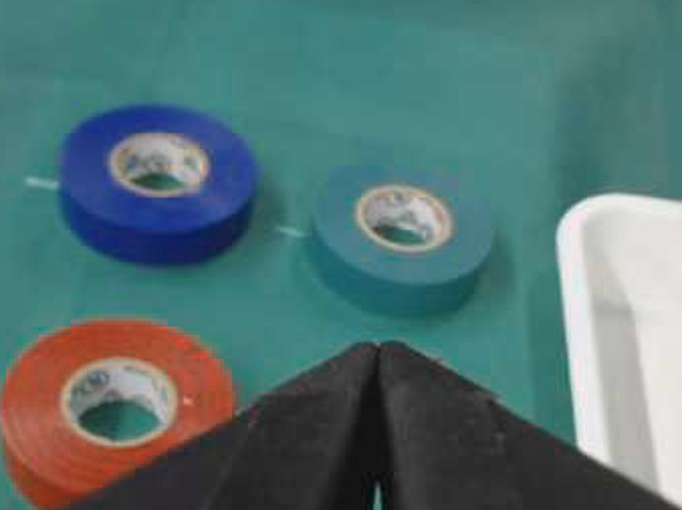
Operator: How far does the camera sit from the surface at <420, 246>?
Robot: 50.4 cm.
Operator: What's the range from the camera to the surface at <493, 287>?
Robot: 52.6 cm.
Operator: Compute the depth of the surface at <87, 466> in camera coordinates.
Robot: 39.6 cm.
